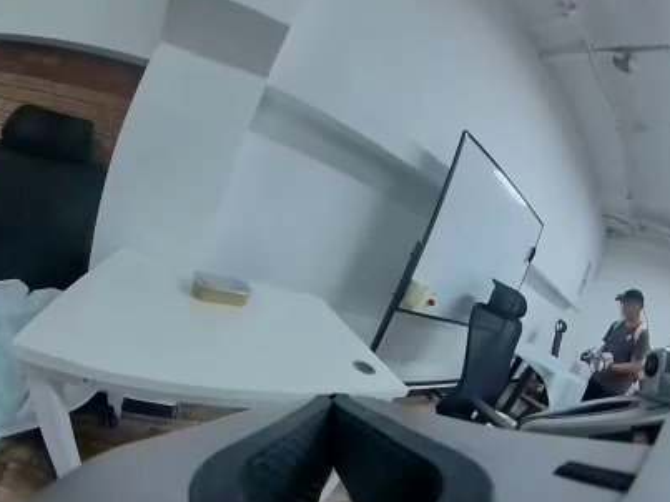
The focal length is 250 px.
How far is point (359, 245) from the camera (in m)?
1.296
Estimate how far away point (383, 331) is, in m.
1.100
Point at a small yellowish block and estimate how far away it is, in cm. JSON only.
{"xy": [221, 291], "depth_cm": 63.9}
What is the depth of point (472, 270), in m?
1.264
